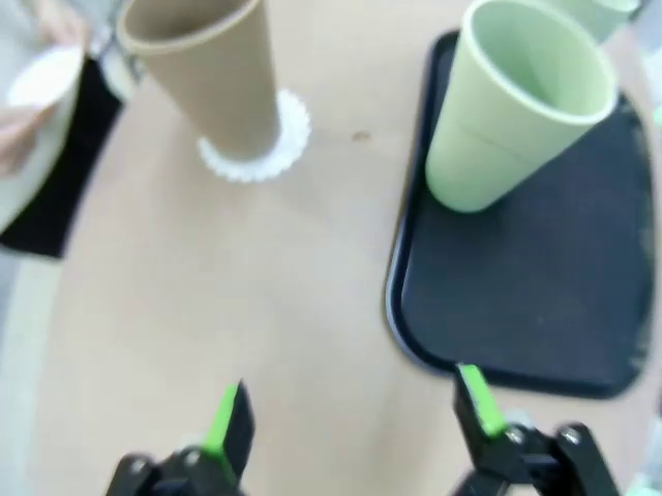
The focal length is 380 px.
Relative to the camera, the spot at (589,376) sits at a depth of twenty-six centimetres.
In camera coordinates, the coaster at (294,128) has a depth of thirty-one centimetres.
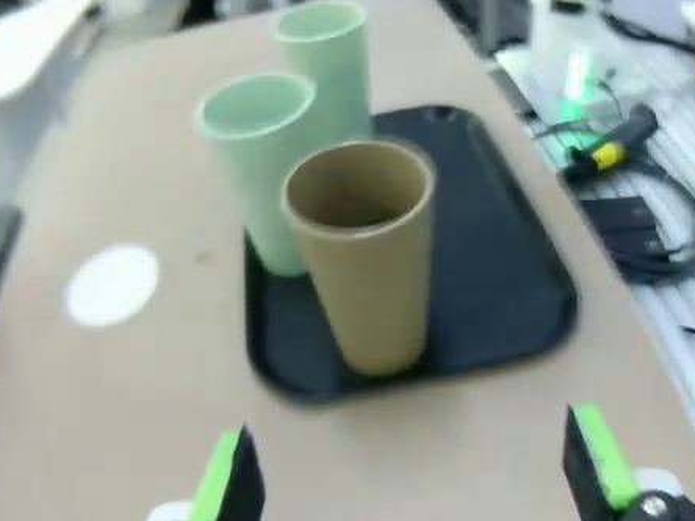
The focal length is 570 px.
Relative to the camera, the spot at (241,348) sits at a depth of forty-five centimetres.
In camera coordinates, the spot at (456,121) has a depth of sixty-two centimetres.
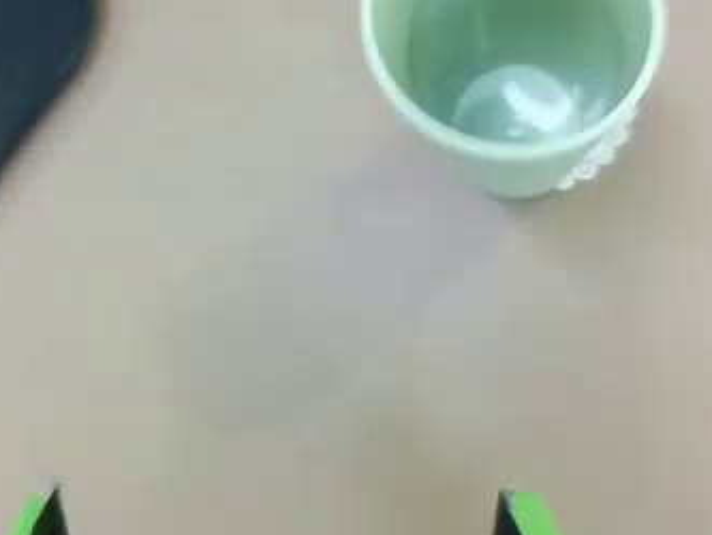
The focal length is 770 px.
Relative to the camera, the spot at (710,407) sits at a depth of thirty-four centimetres.
In camera coordinates, the spot at (591,292) has a depth of thirty-six centimetres.
